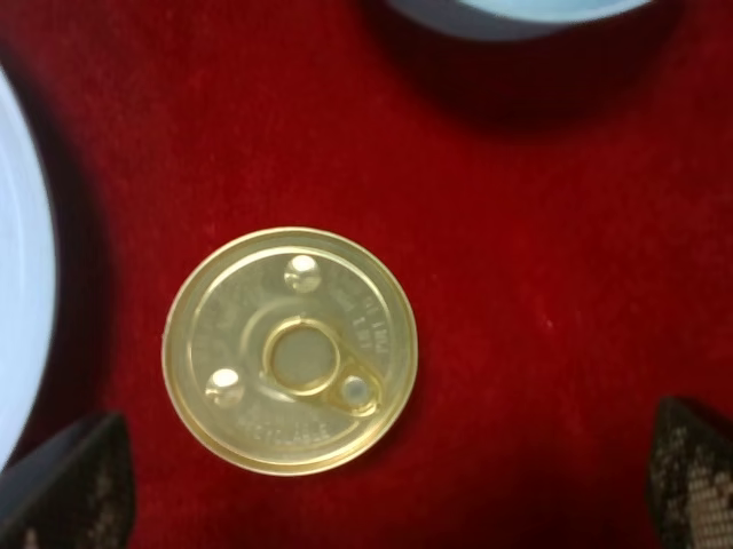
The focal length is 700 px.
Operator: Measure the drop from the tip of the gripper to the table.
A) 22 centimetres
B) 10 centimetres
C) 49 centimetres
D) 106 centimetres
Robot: B) 10 centimetres
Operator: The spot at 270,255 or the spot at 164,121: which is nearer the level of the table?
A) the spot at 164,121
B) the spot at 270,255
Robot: A) the spot at 164,121
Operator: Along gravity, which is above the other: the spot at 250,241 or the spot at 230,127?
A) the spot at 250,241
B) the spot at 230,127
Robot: A) the spot at 250,241
